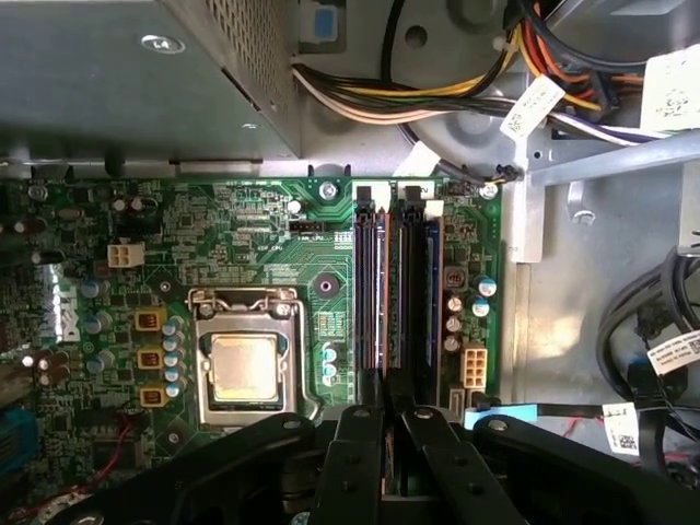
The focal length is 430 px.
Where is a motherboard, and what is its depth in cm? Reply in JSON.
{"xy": [176, 311], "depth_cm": 20.1}
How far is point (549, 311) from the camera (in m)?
0.22
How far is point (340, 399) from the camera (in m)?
0.21
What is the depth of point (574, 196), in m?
0.21
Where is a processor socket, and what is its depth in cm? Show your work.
Pixel: (244, 374)
Edge pixels: (243, 334), (243, 401)
Size in the image = 401 - 334 = 67 px
Actual size ≈ 3.3 cm
Distance from the camera = focal length · actual size / size in the image = 430 · 3.3 / 67 = 21.2 cm
